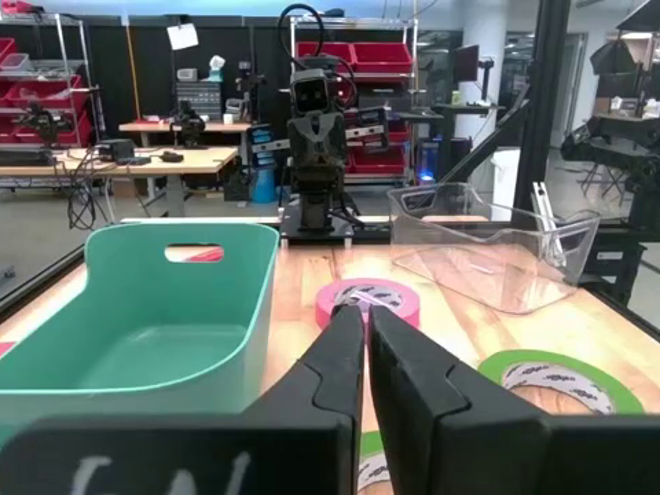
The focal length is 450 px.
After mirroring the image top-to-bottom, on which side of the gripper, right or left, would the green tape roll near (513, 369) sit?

right

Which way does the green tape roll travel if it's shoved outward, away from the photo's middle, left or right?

right

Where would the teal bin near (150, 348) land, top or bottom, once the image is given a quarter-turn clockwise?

top

